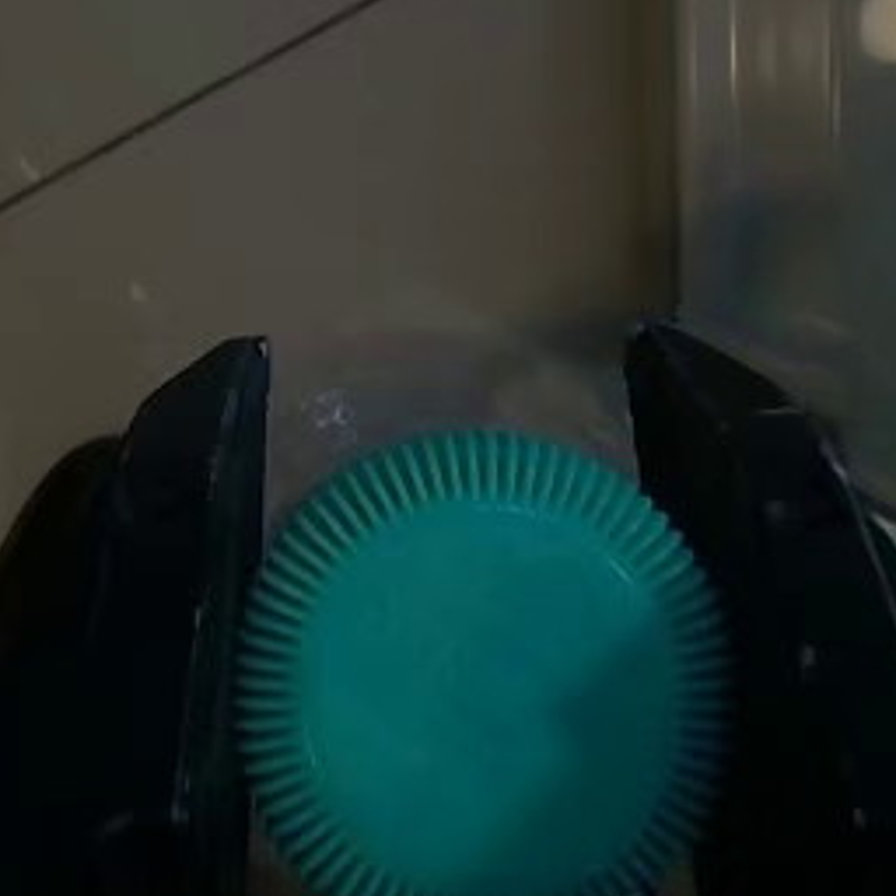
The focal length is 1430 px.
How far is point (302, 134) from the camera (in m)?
0.684
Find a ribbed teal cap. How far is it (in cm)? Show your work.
Position in the image: (484, 691)
Endpoints: (244, 676), (723, 701)
Size in pixels = √((723 − 244)² + (701 − 676)²) = 480 px
Actual size ≈ 2.7 cm
Depth = focal length × actual size ÷ size in pixels = 1430 × 2.7 ÷ 480 = 8.0 cm
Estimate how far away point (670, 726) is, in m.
0.080
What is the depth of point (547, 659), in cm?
8.1
